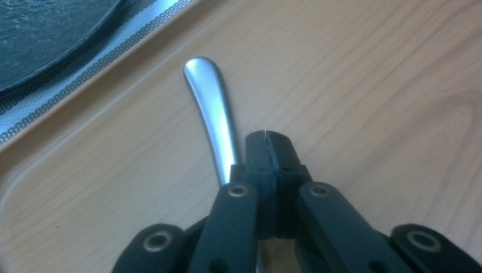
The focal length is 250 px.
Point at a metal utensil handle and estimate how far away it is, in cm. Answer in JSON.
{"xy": [213, 116], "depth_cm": 12.1}
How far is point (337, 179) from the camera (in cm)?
11.1
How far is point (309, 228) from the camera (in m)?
0.061
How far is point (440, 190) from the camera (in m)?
0.108
